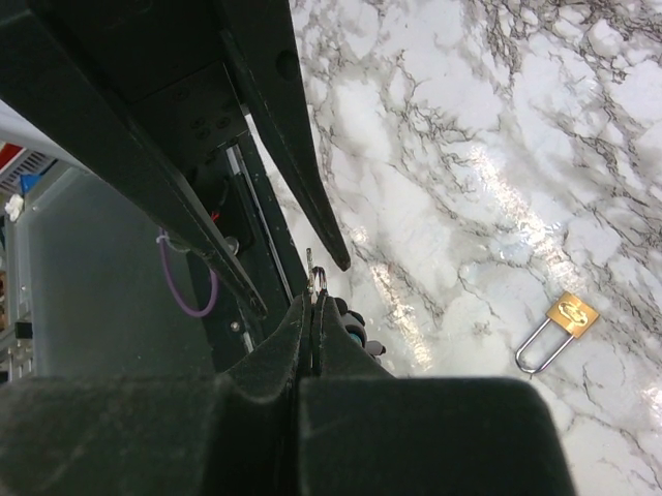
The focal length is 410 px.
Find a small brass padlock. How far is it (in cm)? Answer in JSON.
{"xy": [569, 312], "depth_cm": 32.1}
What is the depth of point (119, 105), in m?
0.12
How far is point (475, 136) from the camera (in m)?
0.40
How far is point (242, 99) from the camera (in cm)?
16.7
